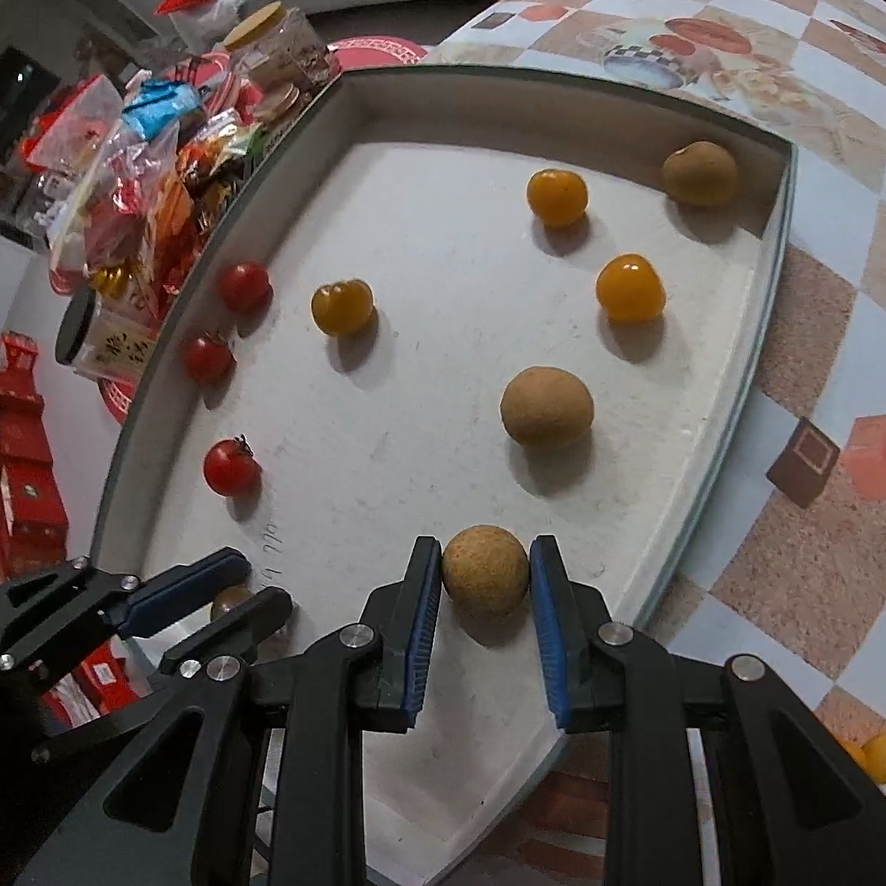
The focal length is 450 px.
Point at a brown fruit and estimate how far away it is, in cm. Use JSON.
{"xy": [483, 560], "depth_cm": 11.2}
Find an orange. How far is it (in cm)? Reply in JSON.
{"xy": [556, 195], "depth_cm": 13.2}
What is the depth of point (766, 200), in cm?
12.5
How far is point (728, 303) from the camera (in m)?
0.13
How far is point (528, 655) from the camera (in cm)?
12.6
